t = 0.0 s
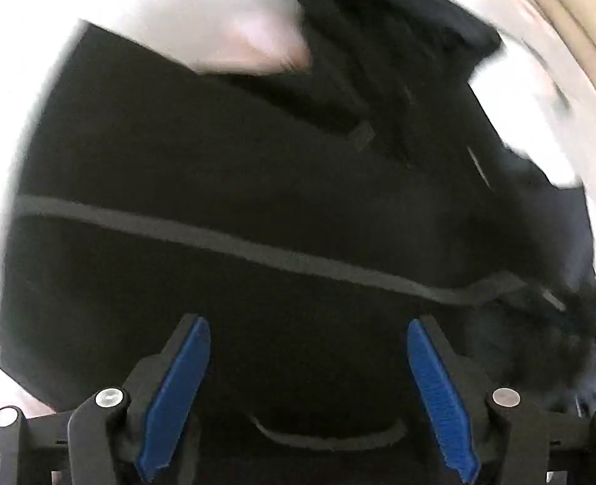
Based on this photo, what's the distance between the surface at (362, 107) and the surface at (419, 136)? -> 0.066 m
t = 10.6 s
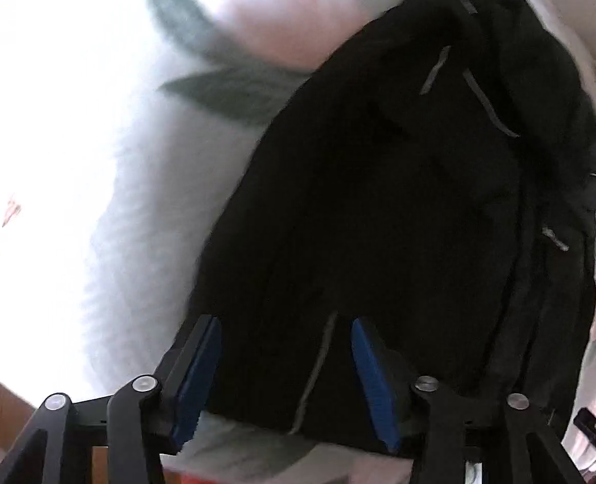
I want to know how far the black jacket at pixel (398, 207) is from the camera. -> 0.221 m
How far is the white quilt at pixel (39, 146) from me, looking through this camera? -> 0.157 m
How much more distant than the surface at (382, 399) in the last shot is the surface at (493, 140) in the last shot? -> 0.195 m
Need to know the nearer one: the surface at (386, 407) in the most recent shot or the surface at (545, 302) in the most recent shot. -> The surface at (386, 407) in the most recent shot
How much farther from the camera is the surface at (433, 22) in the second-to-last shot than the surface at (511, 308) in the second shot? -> 0.172 m
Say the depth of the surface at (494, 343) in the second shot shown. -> 0.240 m
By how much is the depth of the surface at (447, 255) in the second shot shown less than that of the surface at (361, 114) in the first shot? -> 0.137 m
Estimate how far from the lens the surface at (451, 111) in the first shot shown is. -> 0.384 m
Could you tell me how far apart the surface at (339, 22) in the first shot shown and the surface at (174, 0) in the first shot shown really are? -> 0.207 m
